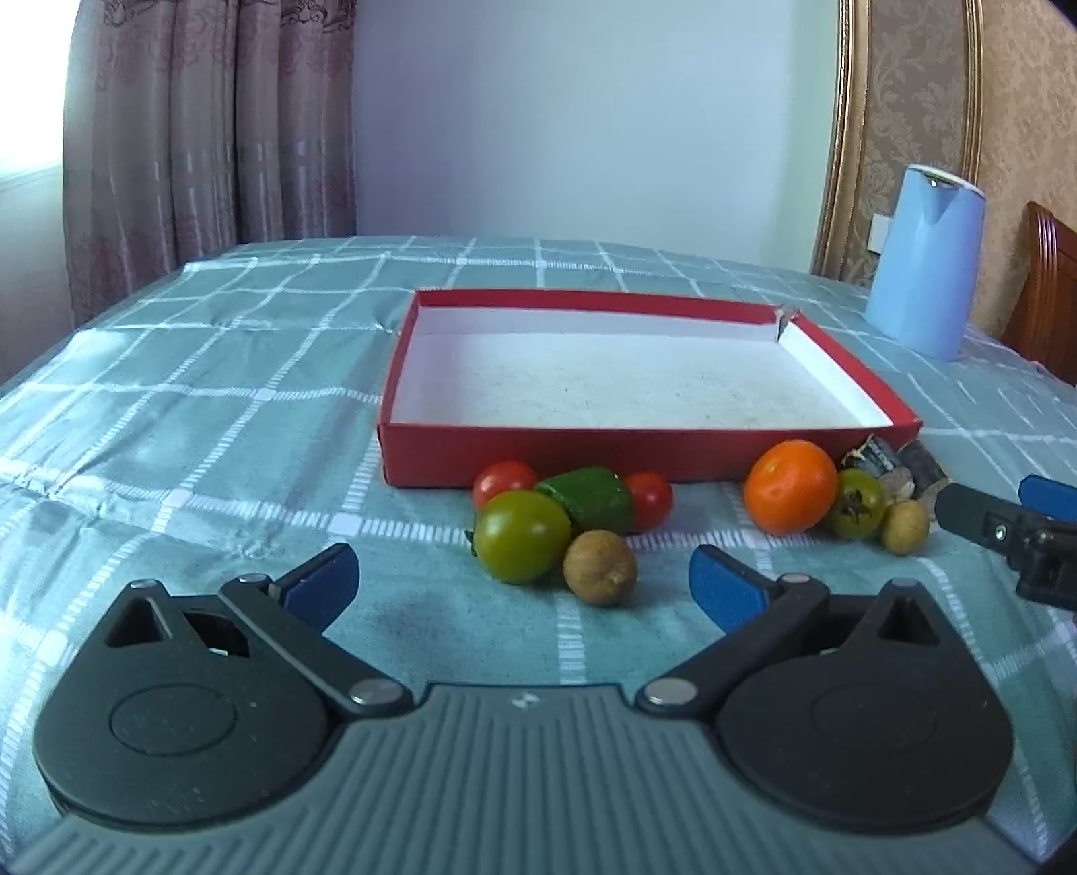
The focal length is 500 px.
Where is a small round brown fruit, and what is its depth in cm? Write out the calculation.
Pixel: (600, 569)
Opposite edges: (575, 594), (626, 543)
Size in the image = sqrt((626 - 575)^2 + (594 - 543)^2) = 72 px
Real size ≈ 2.5 cm
Distance from the camera = focal length * real size / size in the image = 500 * 2.5 / 72 = 17.4 cm
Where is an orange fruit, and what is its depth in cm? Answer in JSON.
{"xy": [791, 487], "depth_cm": 19.4}
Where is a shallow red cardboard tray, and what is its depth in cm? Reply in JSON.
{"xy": [686, 390], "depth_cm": 31.9}
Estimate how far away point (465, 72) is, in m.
1.028
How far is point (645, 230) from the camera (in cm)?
114.2
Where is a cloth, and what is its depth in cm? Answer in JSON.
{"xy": [196, 441], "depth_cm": 23.6}
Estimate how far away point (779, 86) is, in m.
0.858
